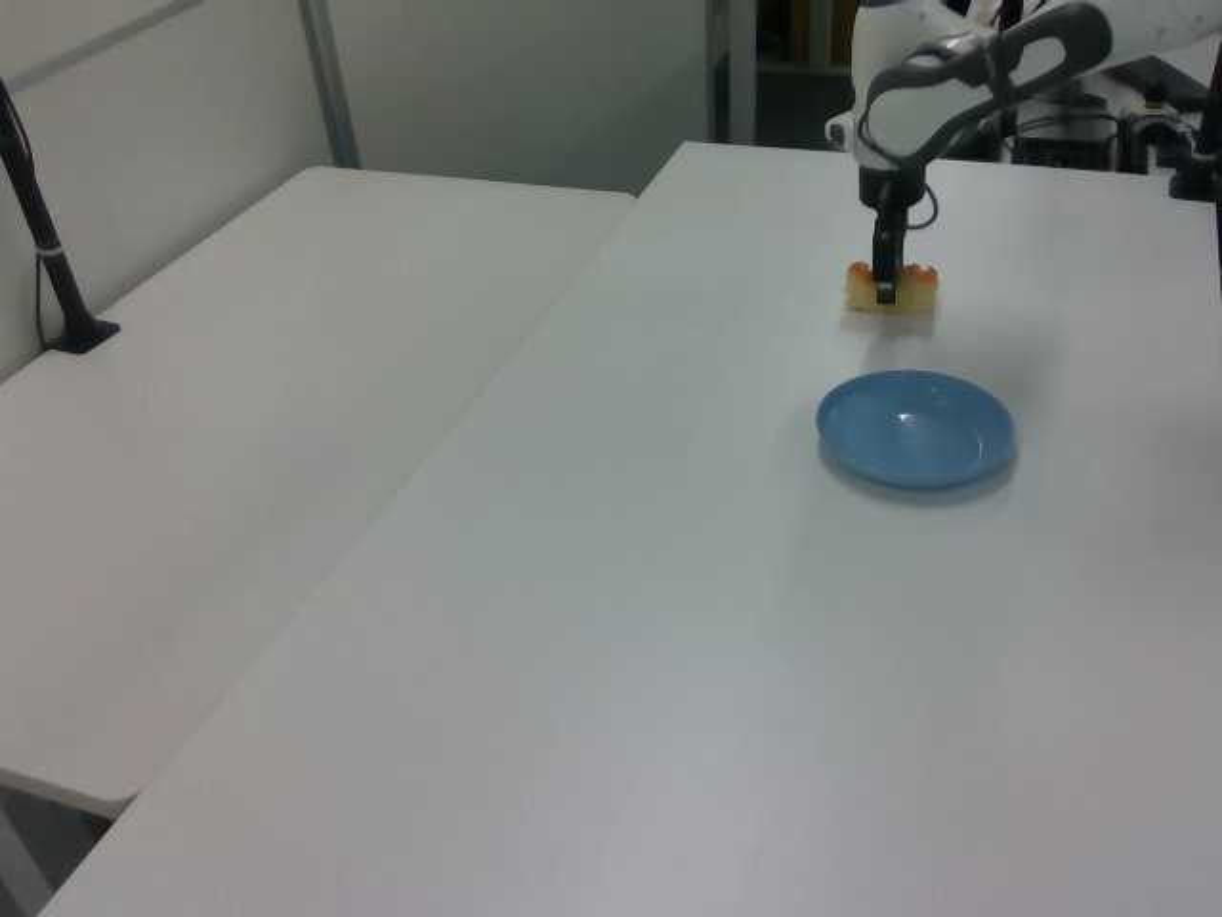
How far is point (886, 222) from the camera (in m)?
1.345
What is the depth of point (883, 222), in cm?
134.6
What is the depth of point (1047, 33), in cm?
102.2
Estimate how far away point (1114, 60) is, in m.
1.019
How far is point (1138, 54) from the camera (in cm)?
101.7
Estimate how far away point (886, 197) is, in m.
1.326
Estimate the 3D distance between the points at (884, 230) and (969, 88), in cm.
26.8
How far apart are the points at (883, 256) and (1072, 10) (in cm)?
37.7
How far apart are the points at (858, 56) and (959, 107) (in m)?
0.180
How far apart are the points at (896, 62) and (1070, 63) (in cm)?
23.2
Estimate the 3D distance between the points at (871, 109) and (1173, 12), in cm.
28.4
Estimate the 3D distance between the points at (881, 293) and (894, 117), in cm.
28.7
